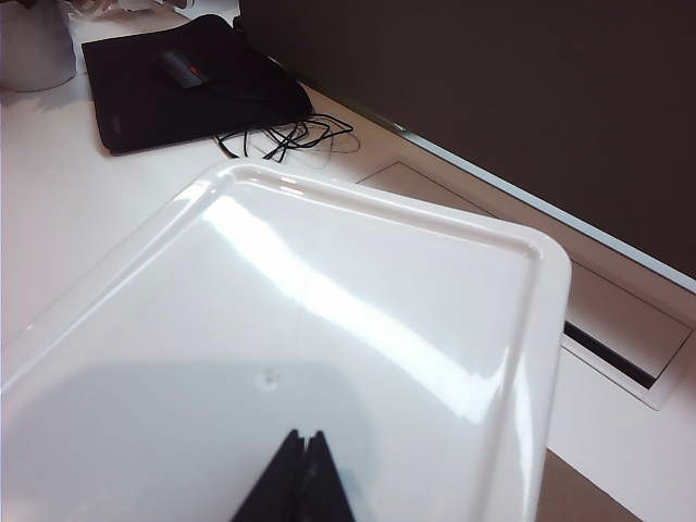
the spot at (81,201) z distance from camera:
0.56 m
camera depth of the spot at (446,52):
0.54 m
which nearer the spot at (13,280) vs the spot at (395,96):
the spot at (13,280)
